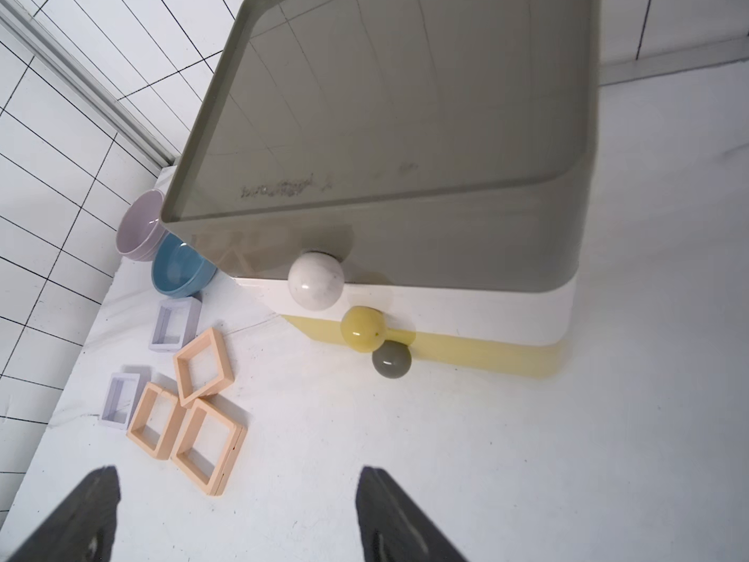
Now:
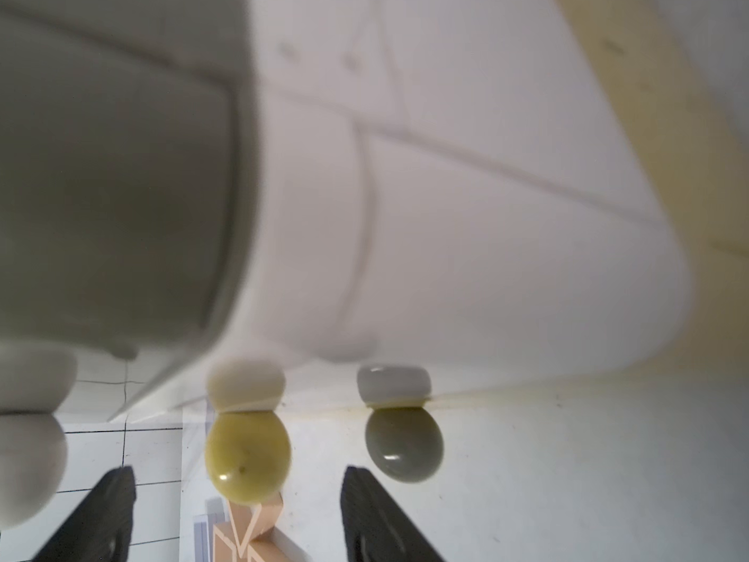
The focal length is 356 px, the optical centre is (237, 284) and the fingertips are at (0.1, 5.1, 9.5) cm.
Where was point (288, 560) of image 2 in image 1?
[227, 415]
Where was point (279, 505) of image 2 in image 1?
[231, 380]
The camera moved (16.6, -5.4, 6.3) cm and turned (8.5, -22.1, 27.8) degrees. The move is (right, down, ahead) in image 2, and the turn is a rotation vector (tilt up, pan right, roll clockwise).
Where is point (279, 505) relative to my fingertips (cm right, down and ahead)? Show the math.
In image 1: (231, 380)
Lens distortion: small
With the camera's turn undone = (231, 380) rotated by (-8.5, 22.1, -27.8) degrees = (442, 405)
Shift in x = 442 - 279 = 163 px
Pixels from centre = 442 - 237 = 205 px
Depth = (focal length × move right - pixels from centre × move ahead) / shift = (356 × 16.6 - 205 × 6.3) / 163 = (5909.6 - 1291.5) / 163 = 4618.1 / 163 = 28.3 cm
Right of the camera ≈ 3.3 cm
Down from the camera ≈ 16.4 cm
Offset = (right, down, depth) - fingertips = (3.3, 16.4, 28.3) - (0.1, 5.1, 9.5) = (3.2, 11.3, 18.8) cm
Between the fingers? no
